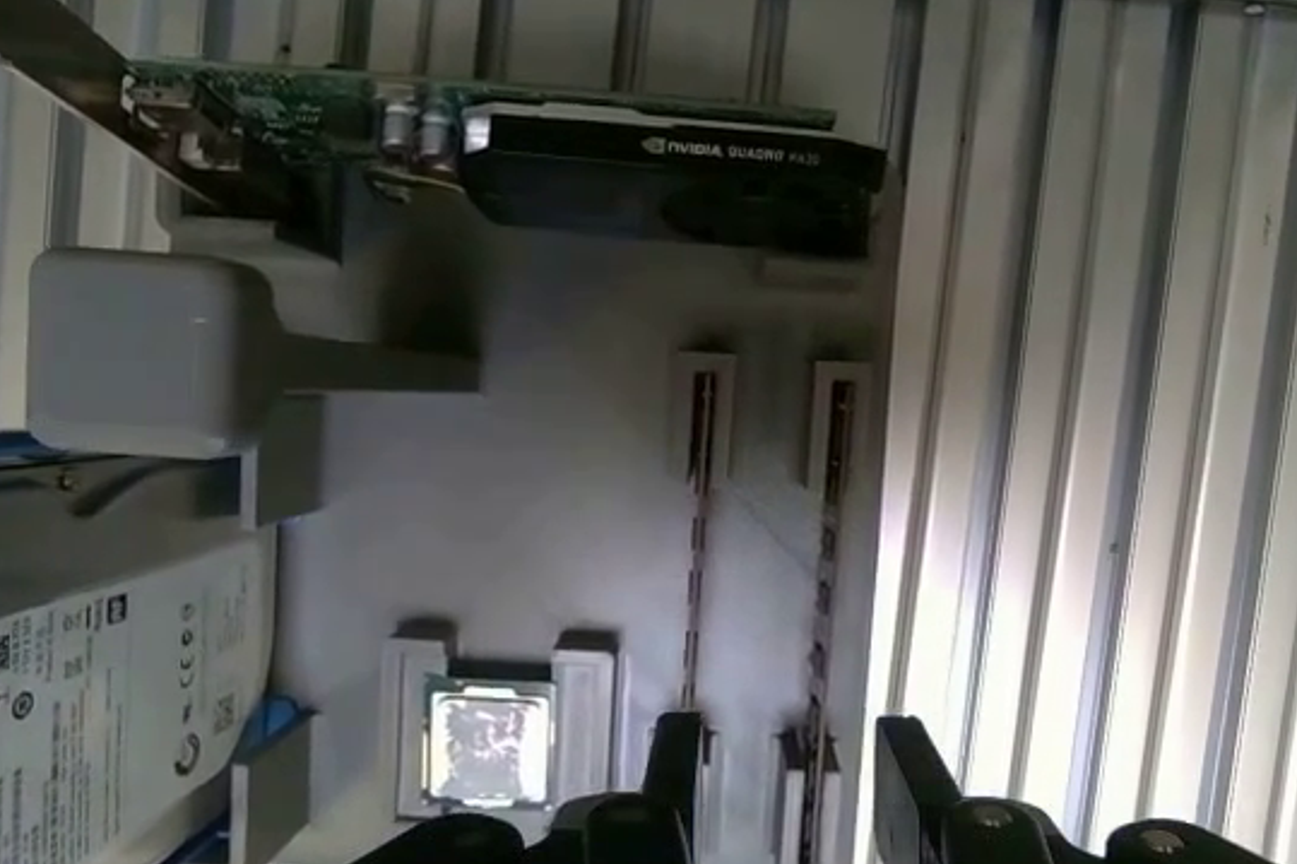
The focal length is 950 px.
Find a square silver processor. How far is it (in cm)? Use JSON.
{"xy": [487, 728], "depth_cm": 26.3}
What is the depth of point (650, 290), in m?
0.267
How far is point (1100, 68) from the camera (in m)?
0.269
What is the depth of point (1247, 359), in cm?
27.7
